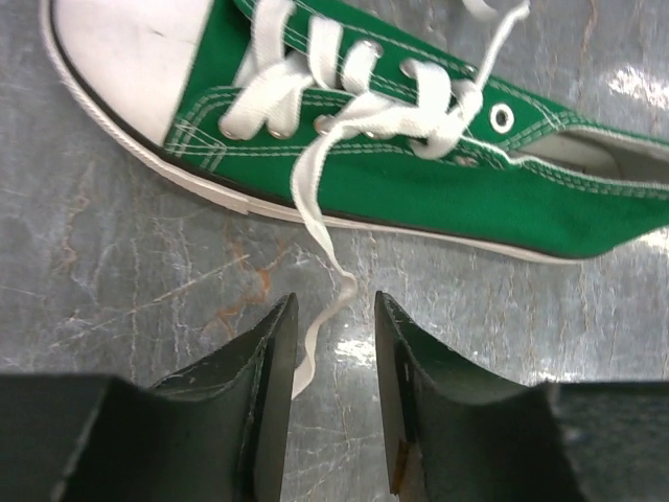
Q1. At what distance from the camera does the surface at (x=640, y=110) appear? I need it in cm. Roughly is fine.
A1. 22 cm.

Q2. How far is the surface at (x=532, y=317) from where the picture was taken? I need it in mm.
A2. 217 mm.

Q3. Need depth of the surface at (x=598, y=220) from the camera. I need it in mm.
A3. 166 mm.

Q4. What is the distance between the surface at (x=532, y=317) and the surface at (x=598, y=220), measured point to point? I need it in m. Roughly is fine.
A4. 0.07 m.

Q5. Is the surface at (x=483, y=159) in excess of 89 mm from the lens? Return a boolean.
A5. True

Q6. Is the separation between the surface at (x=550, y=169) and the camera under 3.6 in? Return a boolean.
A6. False

